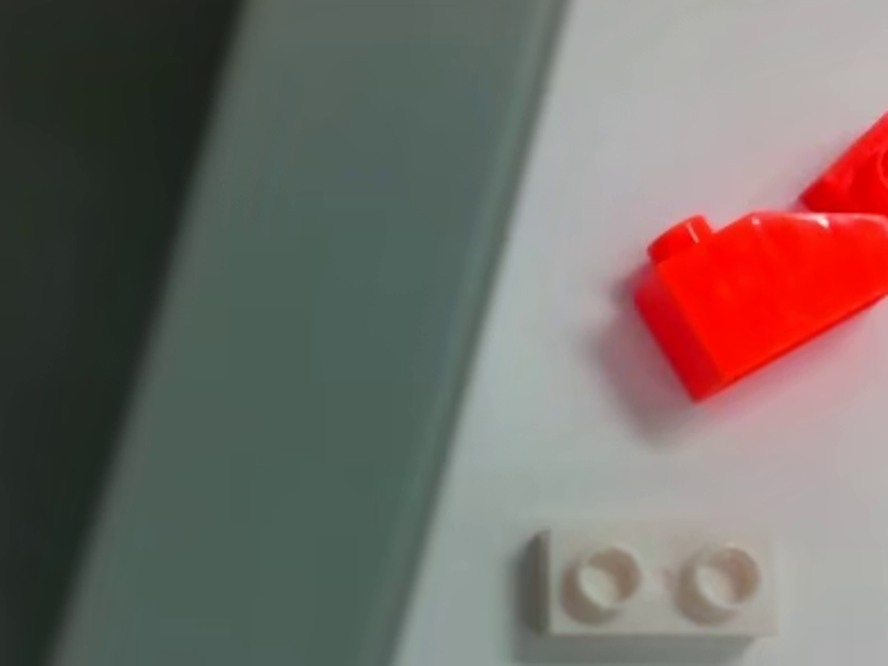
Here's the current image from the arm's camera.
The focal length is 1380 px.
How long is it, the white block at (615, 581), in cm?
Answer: 3.2 centimetres
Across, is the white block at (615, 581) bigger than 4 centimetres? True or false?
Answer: False
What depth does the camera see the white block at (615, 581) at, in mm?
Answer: 192 millimetres
